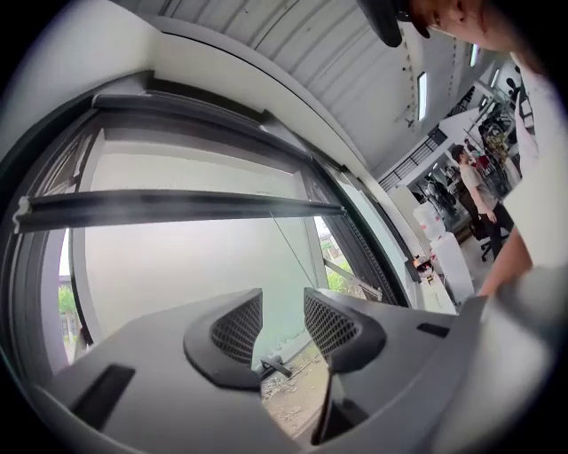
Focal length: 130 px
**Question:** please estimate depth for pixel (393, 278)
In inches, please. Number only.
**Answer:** 16.1

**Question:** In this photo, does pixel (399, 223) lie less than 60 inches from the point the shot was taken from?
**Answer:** no

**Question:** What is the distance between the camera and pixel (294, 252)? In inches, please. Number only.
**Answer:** 21.8

